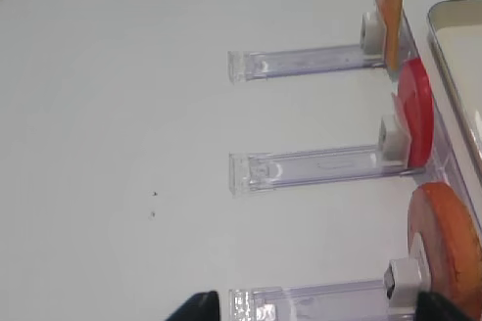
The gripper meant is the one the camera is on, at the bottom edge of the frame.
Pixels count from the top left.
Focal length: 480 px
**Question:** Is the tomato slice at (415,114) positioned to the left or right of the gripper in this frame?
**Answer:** Right

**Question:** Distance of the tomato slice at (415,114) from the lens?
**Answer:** ~35.2 cm

